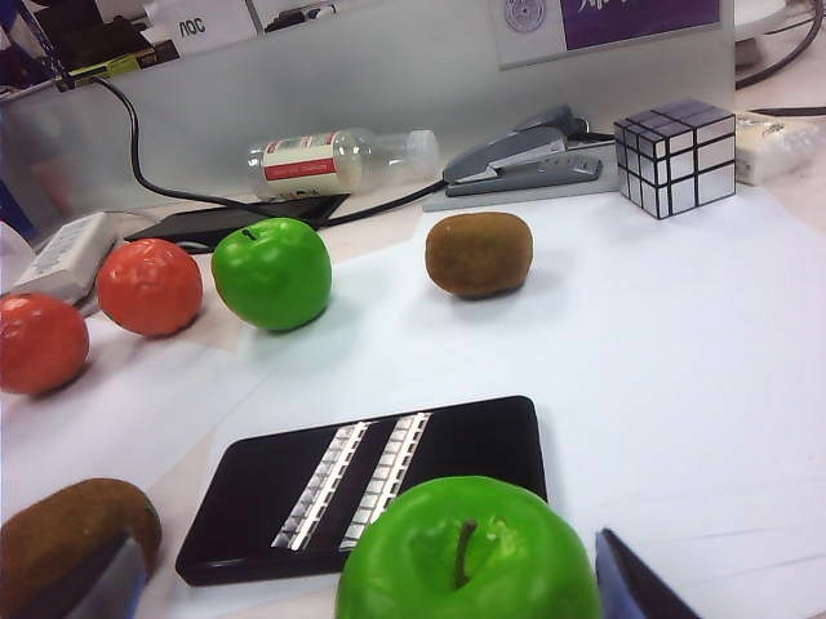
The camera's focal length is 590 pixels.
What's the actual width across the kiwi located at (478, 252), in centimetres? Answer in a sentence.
I'd estimate 6.7 cm.
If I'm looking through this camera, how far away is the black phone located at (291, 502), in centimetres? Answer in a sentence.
I'd say 27.4 cm.
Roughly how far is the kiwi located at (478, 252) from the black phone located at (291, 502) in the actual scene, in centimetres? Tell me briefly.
Estimated: 18.0 cm.
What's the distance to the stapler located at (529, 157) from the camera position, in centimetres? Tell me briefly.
Roughly 49.3 cm from the viewpoint.
